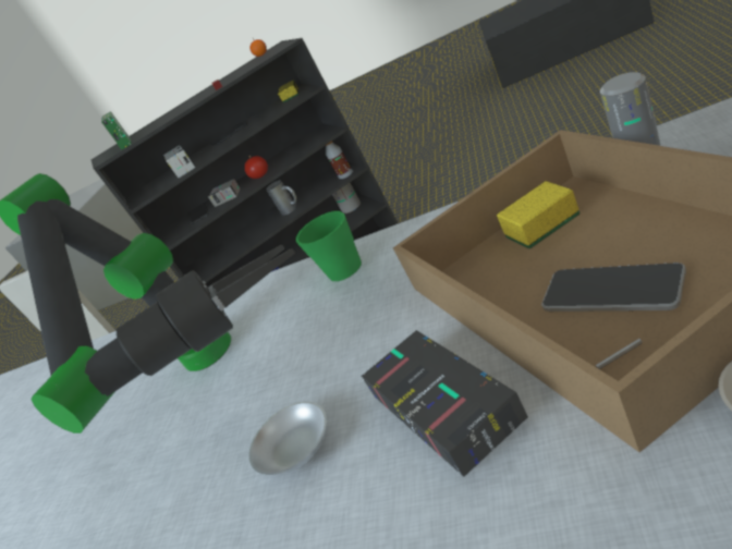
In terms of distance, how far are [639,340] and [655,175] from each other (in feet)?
0.832

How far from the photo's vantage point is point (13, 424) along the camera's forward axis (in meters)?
1.091

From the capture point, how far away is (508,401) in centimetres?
55.3

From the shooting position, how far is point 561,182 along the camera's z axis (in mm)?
871

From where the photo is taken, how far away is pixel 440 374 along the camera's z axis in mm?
620

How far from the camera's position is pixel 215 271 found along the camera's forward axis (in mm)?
2131

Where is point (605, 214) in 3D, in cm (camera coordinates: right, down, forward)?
(30.9, -7.8, 76.9)

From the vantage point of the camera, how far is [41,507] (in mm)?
832

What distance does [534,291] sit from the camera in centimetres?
71.2

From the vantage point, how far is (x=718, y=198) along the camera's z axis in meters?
0.663

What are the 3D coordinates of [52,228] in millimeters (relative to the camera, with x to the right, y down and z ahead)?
(-436, -65, 818)

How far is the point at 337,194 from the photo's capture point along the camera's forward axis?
7.845 ft

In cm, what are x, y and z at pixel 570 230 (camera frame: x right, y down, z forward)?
(26.6, -5.8, 77.6)

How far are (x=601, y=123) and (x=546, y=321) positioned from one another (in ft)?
6.774

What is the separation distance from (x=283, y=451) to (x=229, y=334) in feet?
1.043
